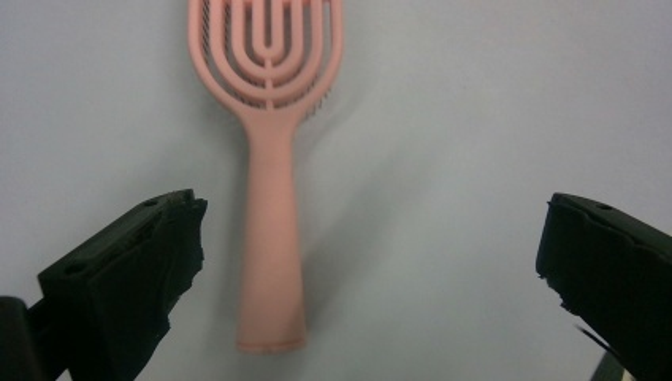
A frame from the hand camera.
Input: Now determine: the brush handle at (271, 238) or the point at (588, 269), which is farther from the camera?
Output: The brush handle at (271, 238)
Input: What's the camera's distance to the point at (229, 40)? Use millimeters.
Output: 167 millimeters
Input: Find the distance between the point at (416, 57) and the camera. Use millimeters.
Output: 206 millimeters
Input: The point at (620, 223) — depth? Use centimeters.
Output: 7.0 centimeters
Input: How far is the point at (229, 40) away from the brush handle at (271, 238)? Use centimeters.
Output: 9.9 centimeters
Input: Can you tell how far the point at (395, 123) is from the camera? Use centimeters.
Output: 19.8 centimeters
